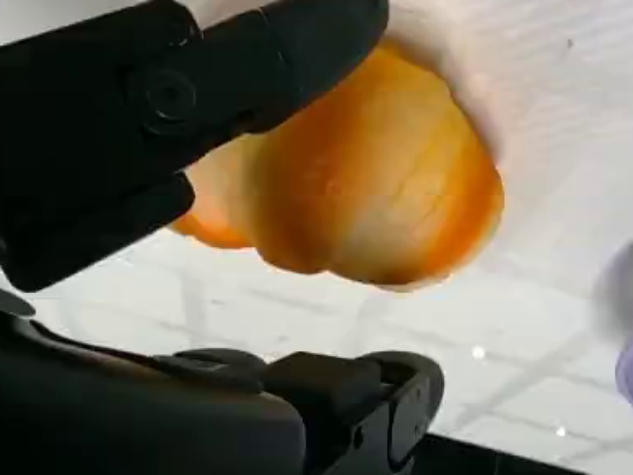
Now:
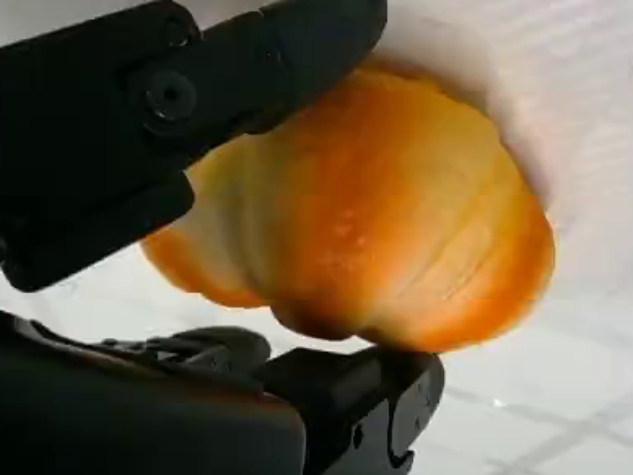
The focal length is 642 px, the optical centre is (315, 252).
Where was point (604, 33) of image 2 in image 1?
[542, 19]
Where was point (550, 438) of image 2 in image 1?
[512, 378]
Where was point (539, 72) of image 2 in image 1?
[489, 50]
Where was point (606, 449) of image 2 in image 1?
[561, 388]
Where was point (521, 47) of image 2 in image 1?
[474, 30]
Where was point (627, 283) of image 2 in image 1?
[571, 234]
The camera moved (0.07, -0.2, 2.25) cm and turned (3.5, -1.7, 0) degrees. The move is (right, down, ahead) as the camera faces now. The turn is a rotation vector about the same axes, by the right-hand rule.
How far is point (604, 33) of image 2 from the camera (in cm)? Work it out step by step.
Match in image 1: (542, 19)
Lens distortion: small
With the camera's turn undone = (542, 19) rotated by (-3.5, 1.7, 0) degrees = (559, 60)
Disparity in x = 559 - 604 = -45 px
Pixels from centre = 559 - 315 = 244 px
Depth = (focal length * move right - pixels from centre * move ahead) / disparity = (642 * 0.07 - 244 * 2.25) / (-45) = (44.94 - 549) / (-45) = -504.06 / (-45) = 11.2 cm
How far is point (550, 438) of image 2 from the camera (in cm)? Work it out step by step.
Match in image 1: (512, 378)
Lens distortion: small
With the camera's turn undone = (512, 378) rotated by (-3.5, 1.7, 0) degrees = (536, 421)
Disparity in y = 421 - 438 = -17 px
Pixels from centre = 421 - 252 = 169 px
Depth = (focal length * move down - pixels from centre * move ahead) / disparity = (642 * (-0.2) - 169 * 2.25) / (-17) = (-128.4 - 380.25) / (-17) = -508.65 / (-17) = 29.9 cm
